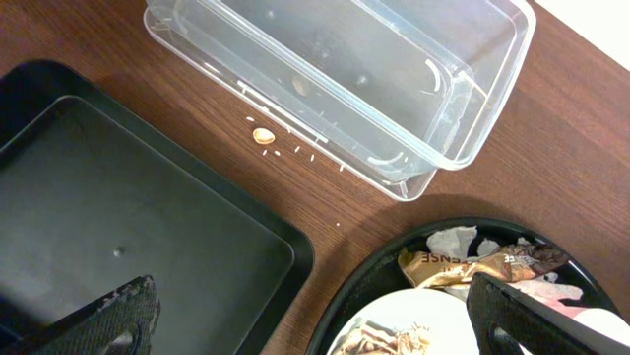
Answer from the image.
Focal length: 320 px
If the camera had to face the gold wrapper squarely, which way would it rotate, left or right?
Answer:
Right.
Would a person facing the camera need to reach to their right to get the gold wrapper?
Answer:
No.
